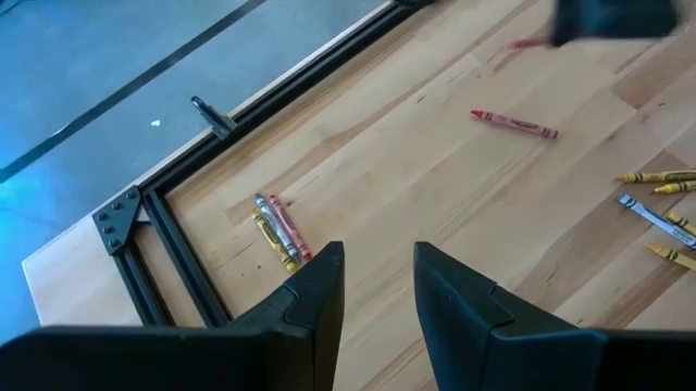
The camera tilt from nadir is 23°.
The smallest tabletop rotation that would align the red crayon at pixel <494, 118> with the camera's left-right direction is 23°.
